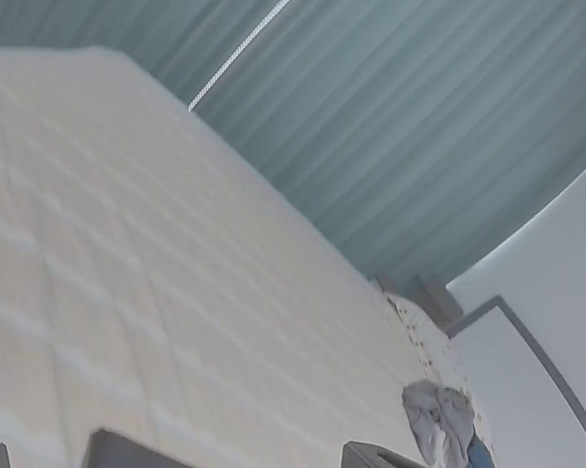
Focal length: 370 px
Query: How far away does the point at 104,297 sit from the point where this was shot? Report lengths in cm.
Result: Close to 28.8 cm.
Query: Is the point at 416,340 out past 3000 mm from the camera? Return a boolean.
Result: False
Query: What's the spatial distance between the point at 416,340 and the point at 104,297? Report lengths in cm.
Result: The distance is about 147.7 cm.
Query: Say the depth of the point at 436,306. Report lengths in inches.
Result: About 80.3 in from the camera.
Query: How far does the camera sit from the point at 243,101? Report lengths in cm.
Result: Roughly 153.6 cm.
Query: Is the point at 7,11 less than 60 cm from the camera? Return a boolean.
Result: False
